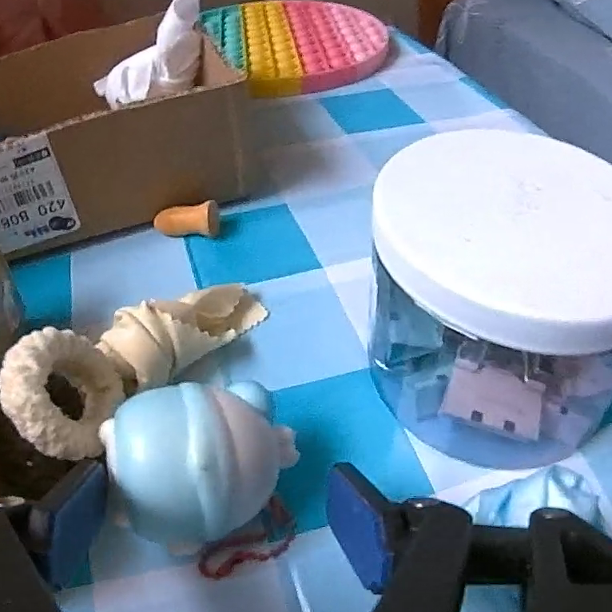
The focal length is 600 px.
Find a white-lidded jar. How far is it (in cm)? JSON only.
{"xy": [521, 284], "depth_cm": 13.6}
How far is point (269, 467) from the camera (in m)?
0.161
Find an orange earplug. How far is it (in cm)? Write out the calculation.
Pixel: (189, 218)
Opposite edges: (152, 220), (219, 218)
Size in pixels = √((219 − 152)² + (220 − 218)²) = 67 px
Physical size ≈ 3.3 cm
Distance = focal length × physical size / size in pixels = 600 × 3.3 / 67 = 29.6 cm
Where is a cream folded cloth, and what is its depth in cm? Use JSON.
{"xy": [177, 328], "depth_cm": 20.2}
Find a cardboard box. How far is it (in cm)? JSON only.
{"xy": [33, 172], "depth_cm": 25.1}
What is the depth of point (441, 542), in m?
0.085
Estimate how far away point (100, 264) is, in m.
0.278
